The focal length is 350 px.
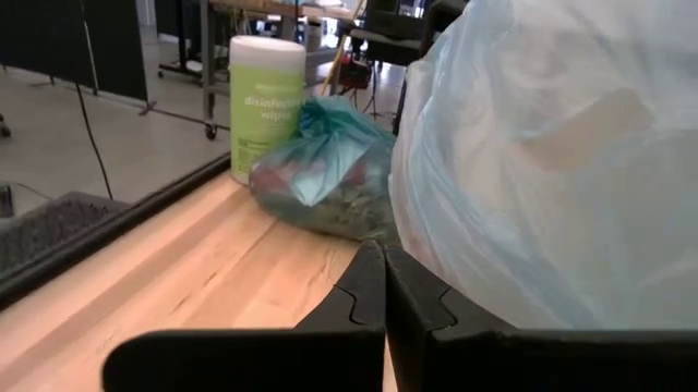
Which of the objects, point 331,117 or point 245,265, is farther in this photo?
point 331,117

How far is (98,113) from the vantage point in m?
2.872

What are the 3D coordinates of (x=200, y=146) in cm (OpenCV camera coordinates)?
(-113.7, -40.1, 263.6)

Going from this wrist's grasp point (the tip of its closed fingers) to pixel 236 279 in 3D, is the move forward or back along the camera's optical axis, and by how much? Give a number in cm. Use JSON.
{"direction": "forward", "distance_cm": 27.5}

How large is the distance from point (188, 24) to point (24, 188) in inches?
112.40

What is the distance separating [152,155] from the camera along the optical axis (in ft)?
7.798

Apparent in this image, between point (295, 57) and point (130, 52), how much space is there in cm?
309.0

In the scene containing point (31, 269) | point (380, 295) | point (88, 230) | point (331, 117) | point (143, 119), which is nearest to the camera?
point (380, 295)

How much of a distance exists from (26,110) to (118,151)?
1.081 m

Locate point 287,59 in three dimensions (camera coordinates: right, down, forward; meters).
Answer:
(-0.090, -0.197, 0.492)

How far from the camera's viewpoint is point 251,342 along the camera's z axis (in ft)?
0.113

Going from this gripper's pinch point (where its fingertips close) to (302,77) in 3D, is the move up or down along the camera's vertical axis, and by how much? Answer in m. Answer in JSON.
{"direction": "up", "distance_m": 0.203}

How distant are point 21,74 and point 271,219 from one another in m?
4.281

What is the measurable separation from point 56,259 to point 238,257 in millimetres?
173

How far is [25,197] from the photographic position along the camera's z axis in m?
1.727

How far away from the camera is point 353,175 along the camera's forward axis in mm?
442

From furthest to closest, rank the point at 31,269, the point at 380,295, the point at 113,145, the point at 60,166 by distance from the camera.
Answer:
1. the point at 113,145
2. the point at 60,166
3. the point at 31,269
4. the point at 380,295

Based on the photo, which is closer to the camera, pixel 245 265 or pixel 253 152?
pixel 245 265

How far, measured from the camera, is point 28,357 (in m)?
0.272

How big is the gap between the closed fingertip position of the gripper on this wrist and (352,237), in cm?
37.2

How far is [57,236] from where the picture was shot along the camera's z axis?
26.67 inches

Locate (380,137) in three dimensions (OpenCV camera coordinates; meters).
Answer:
(0.039, -0.086, 0.487)

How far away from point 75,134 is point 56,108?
652mm

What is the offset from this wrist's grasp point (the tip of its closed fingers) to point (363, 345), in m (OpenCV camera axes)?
(-0.009, -0.005, -0.075)

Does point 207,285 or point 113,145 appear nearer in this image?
point 207,285

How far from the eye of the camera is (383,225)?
462 millimetres

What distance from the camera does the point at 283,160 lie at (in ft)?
1.542
